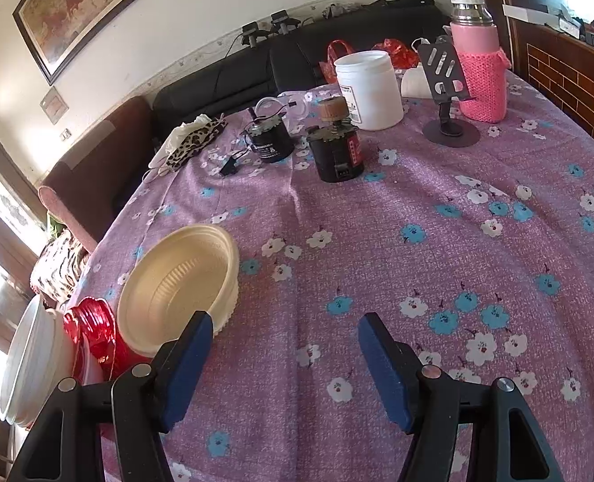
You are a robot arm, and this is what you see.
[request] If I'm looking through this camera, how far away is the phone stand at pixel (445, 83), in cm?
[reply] about 26.2 centimeters
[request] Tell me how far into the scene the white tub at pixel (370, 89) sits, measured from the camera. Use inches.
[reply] about 12.5 inches
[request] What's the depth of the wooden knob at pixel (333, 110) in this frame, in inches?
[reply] about 10.6 inches
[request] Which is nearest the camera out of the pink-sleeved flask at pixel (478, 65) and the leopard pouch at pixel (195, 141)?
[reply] the pink-sleeved flask
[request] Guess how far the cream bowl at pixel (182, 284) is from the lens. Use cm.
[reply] about 29.2 centimeters
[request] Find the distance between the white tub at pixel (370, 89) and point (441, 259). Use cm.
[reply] about 24.4 centimeters
